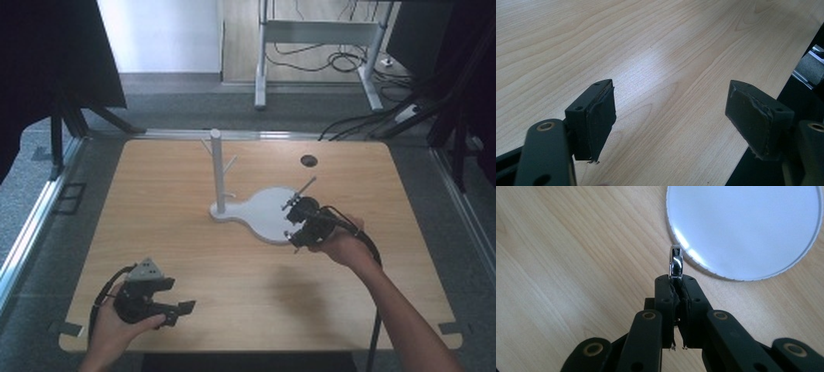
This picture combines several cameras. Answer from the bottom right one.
[INFO] depth to the spot at pixel (783,331): 186 mm.
[INFO] the spot at pixel (575,236) depth: 190 mm.
[INFO] depth reading for the spot at pixel (600,204): 192 mm.
[INFO] the spot at pixel (576,265) camera range: 189 mm.
[INFO] the spot at pixel (793,279) depth value: 189 mm.
[INFO] 3D distance between the spot at pixel (559,244) and the spot at pixel (575,236): 20 mm.
[INFO] camera-to-spot at pixel (748,298) distance: 188 mm.
[INFO] the spot at pixel (559,244) camera range: 190 mm.
